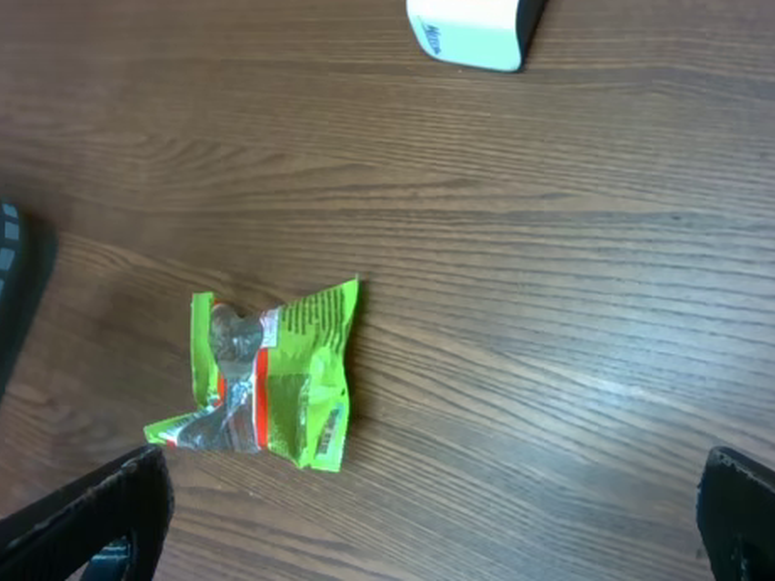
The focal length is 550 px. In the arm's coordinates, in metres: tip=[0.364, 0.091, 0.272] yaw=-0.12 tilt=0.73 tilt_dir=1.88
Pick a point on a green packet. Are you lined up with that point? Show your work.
Green packet: pixel (270, 376)
Spot straight below the gripper: (586, 420)
Gap right in the picture ≈ -0.202 m
Gap up in the picture ≈ 0.027 m
Picture right, in the arm's axes = (cos(yaw), sin(yaw)) = (cos(-0.12), sin(-0.12)) = (0.993, -0.120)
Picture up, in the arm's axes = (-sin(yaw), cos(yaw)) = (0.120, 0.993)
Move = gap right × picture right + gap up × picture up = -0.202 × (0.993, -0.120) + 0.027 × (0.120, 0.993) = (-0.197, 0.051) m
New position = tip + move = (0.364, 0.091) + (-0.197, 0.051) = (0.167, 0.142) m
Length of the move = √((-0.197)² + 0.051²) = 0.203 m
Lined up (within 0.02 m)? 0.203 ≥ 0.02, so no
